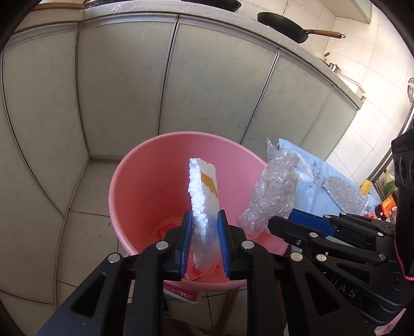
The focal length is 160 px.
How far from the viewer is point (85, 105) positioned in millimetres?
481

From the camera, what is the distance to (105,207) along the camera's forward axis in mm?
583

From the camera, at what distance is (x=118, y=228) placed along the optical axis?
0.387 ft

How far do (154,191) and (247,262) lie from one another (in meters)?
0.23

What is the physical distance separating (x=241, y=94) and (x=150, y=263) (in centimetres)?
65.4

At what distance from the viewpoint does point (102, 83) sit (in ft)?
1.44

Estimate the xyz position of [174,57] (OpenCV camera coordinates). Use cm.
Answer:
(-11.1, -41.0, 43.6)

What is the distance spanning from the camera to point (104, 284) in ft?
0.15

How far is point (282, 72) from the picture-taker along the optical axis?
503 mm

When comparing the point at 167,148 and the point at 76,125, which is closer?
the point at 167,148

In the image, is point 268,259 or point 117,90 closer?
point 268,259

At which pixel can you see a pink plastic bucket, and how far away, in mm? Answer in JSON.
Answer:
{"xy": [145, 181], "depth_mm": 231}

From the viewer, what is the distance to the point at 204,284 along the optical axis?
106 mm

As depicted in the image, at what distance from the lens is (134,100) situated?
529 millimetres

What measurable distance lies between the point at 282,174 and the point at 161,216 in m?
0.28

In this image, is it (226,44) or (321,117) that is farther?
(321,117)

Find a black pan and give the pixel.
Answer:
(287, 26)

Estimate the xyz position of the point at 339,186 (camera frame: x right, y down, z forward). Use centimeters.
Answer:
(30.2, 2.3, 26.9)

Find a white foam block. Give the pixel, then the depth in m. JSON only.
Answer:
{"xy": [204, 196], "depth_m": 0.126}

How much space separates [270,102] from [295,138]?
305 mm
